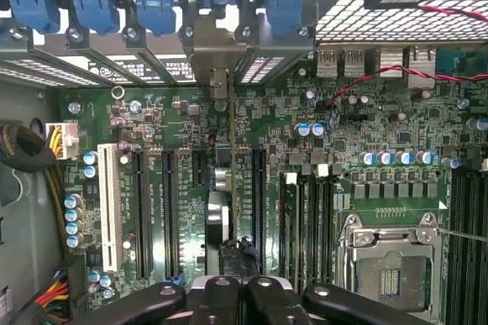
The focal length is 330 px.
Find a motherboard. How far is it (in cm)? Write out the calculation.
Position in the image: (338, 188)
Edge pixels: (64, 178), (454, 195)
Span in pixels = sqrt((454 - 64)**2 + (195 - 178)**2) = 390 px
True span ~ 27.6 cm
Distance from the camera = focal length * true span / span in pixels = 330 * 27.6 / 390 = 23.4 cm
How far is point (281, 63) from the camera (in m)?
0.148
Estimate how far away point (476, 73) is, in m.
0.226
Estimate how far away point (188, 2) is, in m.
0.114
